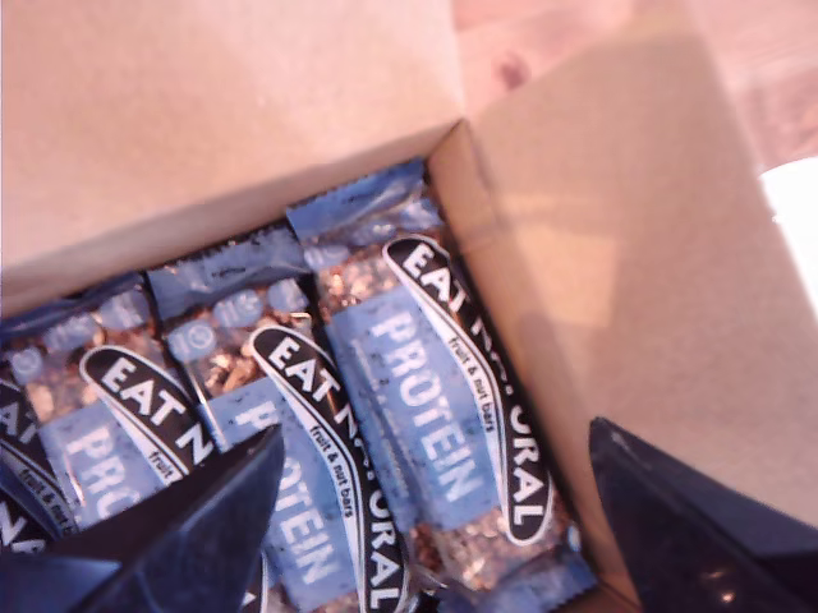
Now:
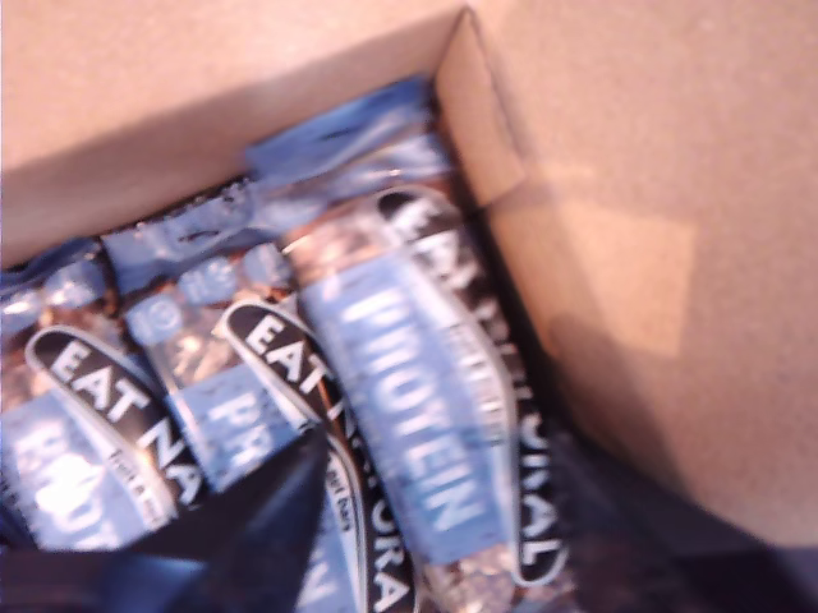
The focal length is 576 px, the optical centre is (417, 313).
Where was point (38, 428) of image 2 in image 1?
[88, 432]
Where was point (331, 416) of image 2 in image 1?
[338, 420]
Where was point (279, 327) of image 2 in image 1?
[296, 347]
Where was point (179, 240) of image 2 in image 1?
[212, 276]
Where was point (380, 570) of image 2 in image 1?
[375, 549]
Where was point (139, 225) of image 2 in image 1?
[179, 263]
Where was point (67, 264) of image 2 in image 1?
[118, 293]
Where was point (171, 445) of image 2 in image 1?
[203, 445]
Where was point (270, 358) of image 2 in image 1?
[288, 372]
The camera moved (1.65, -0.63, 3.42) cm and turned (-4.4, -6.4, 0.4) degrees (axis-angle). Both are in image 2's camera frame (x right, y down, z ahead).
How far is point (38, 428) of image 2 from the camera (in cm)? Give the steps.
In image 1: (88, 432)
Lens distortion: small
Corrected for the turn = (88, 432) rotated by (4.4, 6.4, -0.4) degrees = (173, 383)
Disparity in x = 173 - 38 = 135 px
Pixels from centre = 173 - 417 = -244 px
Depth = (focal length · move right - pixels from centre · move ahead) / disparity = (576 · 1.65 - (-244) · 3.42) / 135 = (950.4 - (-834.48)) / 135 = 1784.88 / 135 = 13.2 cm
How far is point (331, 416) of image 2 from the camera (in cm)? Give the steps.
In image 1: (338, 420)
Lens distortion: small
Corrected for the turn = (338, 420) rotated by (4.4, 6.4, -0.4) degrees = (404, 374)
Disparity in x = 404 - 331 = 73 px
Pixels from centre = 404 - 417 = -13 px
Depth = (focal length · move right - pixels from centre · move ahead) / disparity = (576 · 1.65 - (-13) · 3.42) / 73 = (950.4 - (-44.46)) / 73 = 994.86 / 73 = 13.6 cm
